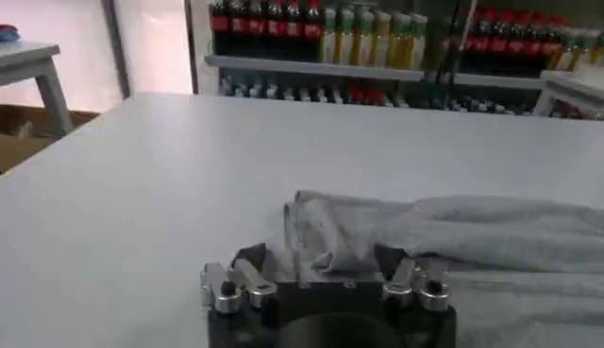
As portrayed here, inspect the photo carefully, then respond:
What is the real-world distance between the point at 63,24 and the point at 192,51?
120.1 centimetres

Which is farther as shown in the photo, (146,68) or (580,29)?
(146,68)

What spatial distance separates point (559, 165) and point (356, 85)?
1.111m

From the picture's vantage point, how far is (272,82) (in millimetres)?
1449

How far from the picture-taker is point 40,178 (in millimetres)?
290

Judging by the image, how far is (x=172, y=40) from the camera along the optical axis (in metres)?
1.801

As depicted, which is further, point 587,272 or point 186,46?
point 186,46

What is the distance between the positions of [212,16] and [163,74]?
875 millimetres

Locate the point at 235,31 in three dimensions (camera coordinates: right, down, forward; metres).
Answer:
(-0.260, -0.563, 1.197)

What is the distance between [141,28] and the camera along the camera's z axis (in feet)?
5.785

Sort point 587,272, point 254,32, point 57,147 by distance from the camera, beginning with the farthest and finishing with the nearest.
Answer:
point 254,32, point 57,147, point 587,272

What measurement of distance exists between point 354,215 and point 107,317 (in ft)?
0.613

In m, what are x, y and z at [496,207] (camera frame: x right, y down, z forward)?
(0.171, 0.026, 0.273)

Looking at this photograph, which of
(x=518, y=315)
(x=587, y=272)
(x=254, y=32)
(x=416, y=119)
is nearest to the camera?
(x=518, y=315)

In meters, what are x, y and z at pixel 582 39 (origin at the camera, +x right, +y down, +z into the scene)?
(1.127, -0.556, 1.249)

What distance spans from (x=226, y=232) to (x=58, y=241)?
0.118 m

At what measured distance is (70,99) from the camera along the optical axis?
194.6cm

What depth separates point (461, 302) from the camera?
0.645ft

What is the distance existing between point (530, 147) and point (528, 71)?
3.703ft

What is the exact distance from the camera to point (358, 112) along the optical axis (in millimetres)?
533

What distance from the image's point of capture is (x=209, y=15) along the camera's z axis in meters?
1.198

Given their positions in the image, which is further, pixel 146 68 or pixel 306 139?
pixel 146 68

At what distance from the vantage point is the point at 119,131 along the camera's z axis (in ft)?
1.293
